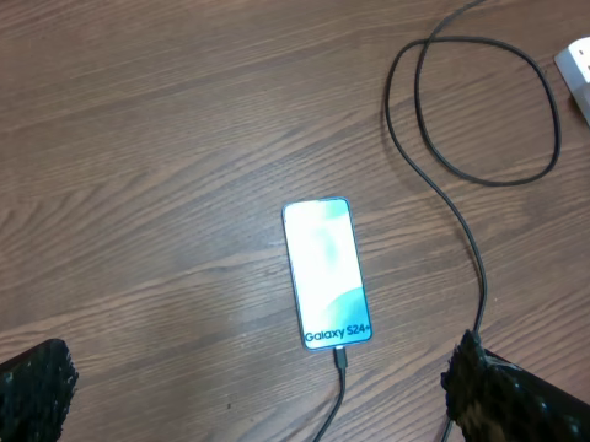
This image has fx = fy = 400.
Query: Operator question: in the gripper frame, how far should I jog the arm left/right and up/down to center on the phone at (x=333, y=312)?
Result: right by 7.1 centimetres; down by 20.3 centimetres
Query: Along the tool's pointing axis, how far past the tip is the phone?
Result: 27.0 centimetres
